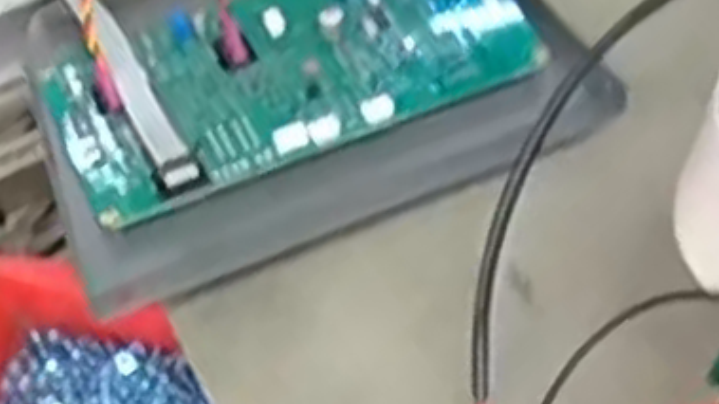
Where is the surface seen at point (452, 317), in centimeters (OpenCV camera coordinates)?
(3.6, 4.5, 51.4)

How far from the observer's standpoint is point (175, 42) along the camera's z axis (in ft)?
1.831

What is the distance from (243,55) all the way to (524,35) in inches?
4.76

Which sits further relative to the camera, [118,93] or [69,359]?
[69,359]

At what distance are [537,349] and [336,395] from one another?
0.087 metres

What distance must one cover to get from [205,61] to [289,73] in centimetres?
3.6

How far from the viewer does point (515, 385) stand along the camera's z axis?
530 millimetres

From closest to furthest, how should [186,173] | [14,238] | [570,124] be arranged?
1. [186,173]
2. [570,124]
3. [14,238]

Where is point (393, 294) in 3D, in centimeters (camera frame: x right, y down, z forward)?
(1.4, 3.7, 52.0)

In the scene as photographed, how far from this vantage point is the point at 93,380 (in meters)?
0.597

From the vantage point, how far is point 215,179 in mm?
523

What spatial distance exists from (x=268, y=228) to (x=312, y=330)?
0.044 m

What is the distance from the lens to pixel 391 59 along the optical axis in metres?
0.550

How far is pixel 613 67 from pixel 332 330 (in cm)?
16.4

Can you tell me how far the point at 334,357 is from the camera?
515 mm

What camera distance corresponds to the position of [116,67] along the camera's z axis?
535mm

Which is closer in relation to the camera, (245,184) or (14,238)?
(245,184)

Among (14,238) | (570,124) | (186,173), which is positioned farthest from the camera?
(14,238)

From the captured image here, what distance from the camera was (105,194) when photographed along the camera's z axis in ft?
1.716

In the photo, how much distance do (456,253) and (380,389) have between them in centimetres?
6.2

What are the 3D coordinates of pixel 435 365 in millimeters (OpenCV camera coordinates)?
(30, 63, 509)

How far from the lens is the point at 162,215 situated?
20.32 inches

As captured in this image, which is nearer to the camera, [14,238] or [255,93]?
[255,93]
